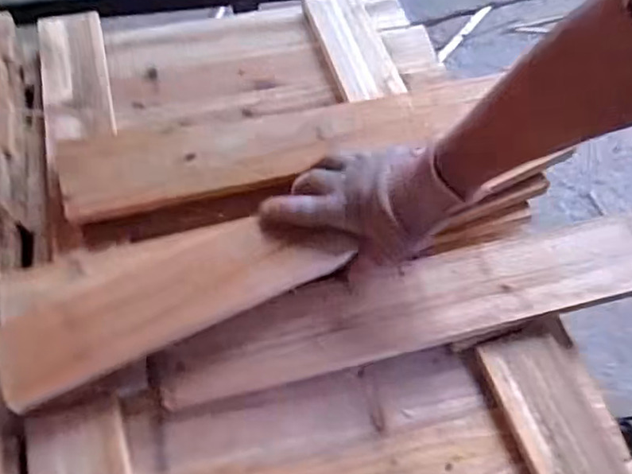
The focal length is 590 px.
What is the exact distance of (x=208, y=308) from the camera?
506 millimetres

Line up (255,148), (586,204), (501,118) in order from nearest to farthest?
(501,118)
(255,148)
(586,204)

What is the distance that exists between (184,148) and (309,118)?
0.442 feet

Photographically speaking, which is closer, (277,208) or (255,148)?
(277,208)

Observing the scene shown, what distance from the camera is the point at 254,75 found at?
76.4cm

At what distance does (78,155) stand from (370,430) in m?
0.39

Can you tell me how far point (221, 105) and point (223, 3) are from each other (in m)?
0.63

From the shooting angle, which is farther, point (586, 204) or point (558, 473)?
point (586, 204)

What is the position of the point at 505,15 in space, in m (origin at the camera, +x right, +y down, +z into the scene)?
(0.512, -0.594, 1.592)

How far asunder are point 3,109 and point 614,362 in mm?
975

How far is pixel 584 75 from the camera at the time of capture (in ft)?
1.22

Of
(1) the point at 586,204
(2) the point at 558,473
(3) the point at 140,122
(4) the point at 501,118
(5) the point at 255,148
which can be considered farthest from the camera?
(1) the point at 586,204

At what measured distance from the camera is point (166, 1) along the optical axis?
47.90 inches

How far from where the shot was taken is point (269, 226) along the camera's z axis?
53.7 cm

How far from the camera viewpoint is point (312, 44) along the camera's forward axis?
2.599ft

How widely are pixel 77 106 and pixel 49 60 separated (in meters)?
0.08

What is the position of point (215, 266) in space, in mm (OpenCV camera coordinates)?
(-86, 25, 518)

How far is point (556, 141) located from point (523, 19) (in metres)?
1.35

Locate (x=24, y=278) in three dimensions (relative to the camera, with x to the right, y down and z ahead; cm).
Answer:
(-26.3, 3.8, 55.1)

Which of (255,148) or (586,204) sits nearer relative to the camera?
(255,148)

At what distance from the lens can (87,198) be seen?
1.908ft

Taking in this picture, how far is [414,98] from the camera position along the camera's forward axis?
658 millimetres

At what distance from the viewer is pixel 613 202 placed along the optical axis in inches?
46.25
